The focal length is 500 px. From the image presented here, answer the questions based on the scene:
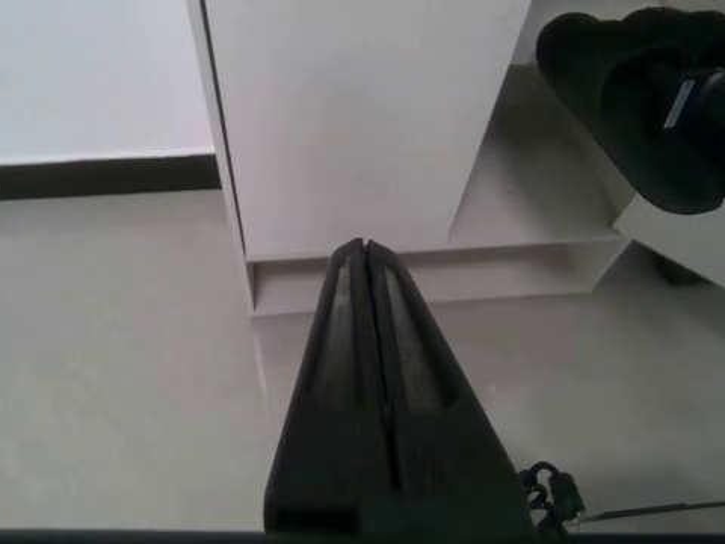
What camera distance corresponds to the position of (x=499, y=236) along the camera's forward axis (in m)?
0.568

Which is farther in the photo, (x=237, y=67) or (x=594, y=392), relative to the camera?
(x=594, y=392)

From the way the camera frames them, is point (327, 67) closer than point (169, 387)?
Yes

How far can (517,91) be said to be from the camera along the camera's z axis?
2.217 ft

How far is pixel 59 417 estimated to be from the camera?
0.520 m

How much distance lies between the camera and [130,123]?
618 millimetres

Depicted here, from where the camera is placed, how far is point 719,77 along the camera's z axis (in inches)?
12.45

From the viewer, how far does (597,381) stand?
62.6 cm

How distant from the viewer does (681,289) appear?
0.717m

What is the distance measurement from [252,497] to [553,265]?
49.0 cm

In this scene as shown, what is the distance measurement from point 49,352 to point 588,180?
0.684m

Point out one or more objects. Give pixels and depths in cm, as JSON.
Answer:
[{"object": "slippers", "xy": [666, 91], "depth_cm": 33.9}]

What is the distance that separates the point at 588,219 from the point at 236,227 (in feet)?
1.312

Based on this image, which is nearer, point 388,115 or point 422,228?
point 388,115

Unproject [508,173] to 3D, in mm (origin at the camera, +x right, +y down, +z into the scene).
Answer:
(175, -120, 618)

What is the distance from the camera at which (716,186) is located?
33.9 centimetres

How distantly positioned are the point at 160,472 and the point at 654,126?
539mm

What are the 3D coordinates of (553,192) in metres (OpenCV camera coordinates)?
(0.225, -0.094, 0.607)
